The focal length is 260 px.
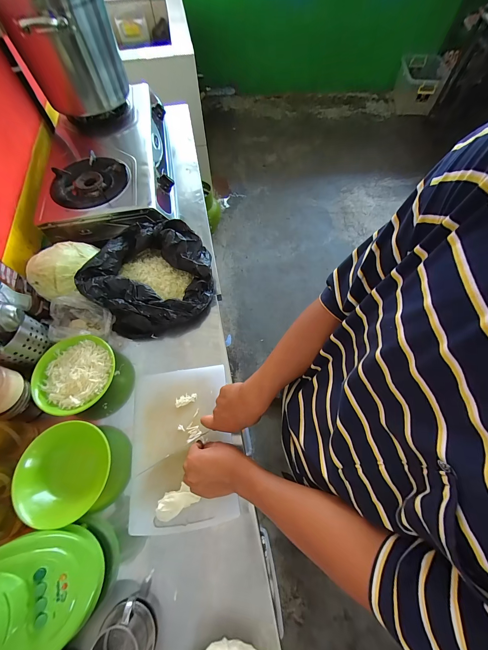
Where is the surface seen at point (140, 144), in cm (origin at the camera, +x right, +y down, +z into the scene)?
(-38.3, -66.7, 94.8)

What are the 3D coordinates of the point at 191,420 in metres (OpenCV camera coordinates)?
(-0.113, 0.208, 0.557)

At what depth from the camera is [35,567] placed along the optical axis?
0.40 m

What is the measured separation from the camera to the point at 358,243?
5.679 feet

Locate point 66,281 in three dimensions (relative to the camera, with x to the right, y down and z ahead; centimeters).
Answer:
(-41.8, -10.2, 60.4)

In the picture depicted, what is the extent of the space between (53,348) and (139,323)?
19.4 centimetres

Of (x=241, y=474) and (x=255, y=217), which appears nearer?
(x=241, y=474)

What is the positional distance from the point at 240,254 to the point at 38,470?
1.46 m

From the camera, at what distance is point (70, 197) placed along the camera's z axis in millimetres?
703

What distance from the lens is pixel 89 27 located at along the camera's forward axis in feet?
2.31

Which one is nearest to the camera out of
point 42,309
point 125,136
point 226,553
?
point 226,553

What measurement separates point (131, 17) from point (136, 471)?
210.5 cm

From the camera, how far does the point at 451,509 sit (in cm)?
19.5

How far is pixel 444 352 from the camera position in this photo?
0.681 ft

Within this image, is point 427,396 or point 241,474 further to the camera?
point 241,474

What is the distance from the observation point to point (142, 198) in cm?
75.0

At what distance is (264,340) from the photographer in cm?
146.0

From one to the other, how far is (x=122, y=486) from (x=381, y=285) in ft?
2.17

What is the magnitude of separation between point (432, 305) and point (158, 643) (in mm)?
663

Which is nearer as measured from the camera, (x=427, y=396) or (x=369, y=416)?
(x=427, y=396)

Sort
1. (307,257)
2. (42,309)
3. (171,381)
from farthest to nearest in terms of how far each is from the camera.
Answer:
(307,257)
(42,309)
(171,381)

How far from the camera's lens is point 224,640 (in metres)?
0.39

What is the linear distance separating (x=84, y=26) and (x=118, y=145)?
274 mm
